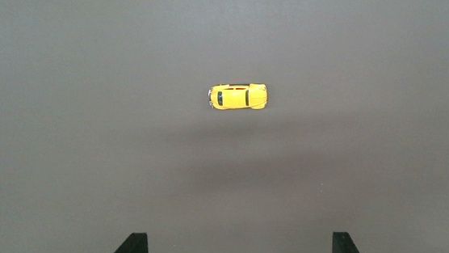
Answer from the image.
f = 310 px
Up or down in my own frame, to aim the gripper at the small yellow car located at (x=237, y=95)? The gripper should go up.
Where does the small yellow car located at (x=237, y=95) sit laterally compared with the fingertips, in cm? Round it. Should be 3 cm to the left.
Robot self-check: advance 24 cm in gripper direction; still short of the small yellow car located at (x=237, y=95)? Yes
